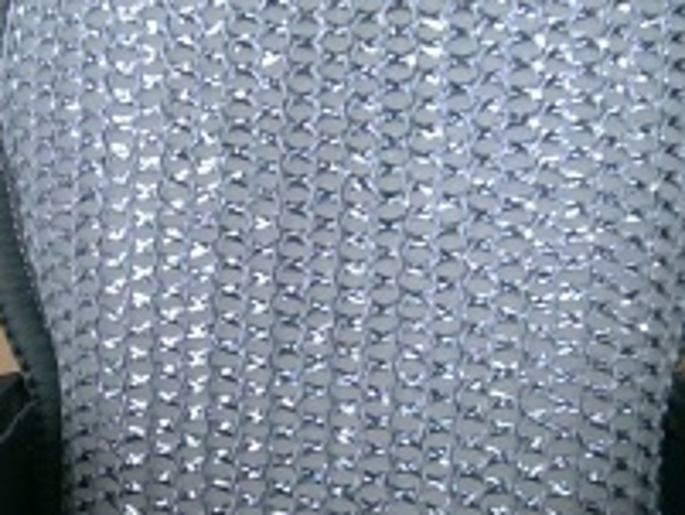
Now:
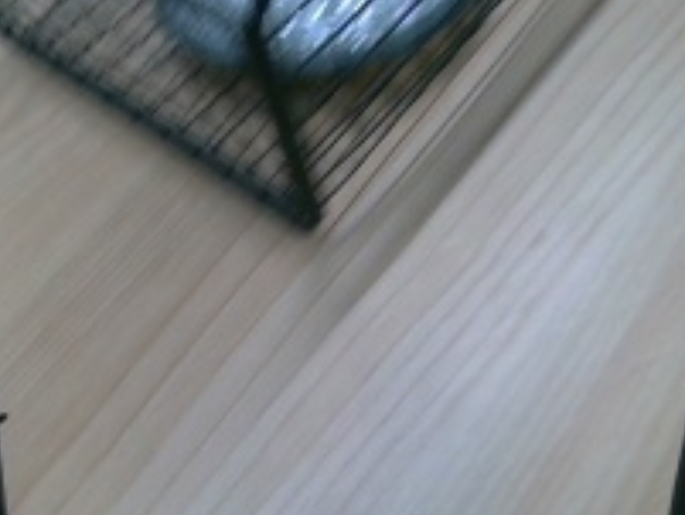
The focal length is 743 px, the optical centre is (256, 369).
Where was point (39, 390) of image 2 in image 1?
out of view
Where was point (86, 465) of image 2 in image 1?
out of view
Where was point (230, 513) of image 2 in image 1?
out of view
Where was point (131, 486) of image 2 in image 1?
out of view
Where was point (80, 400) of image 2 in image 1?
out of view
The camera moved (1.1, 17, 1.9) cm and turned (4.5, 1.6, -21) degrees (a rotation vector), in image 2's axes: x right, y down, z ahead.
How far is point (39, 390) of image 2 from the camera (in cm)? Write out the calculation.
Match in image 1: out of view, so can't triangulate
Depth ≈ 20.8 cm
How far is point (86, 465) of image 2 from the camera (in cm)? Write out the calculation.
Match in image 1: out of view, so can't triangulate
Depth ≈ 19.7 cm
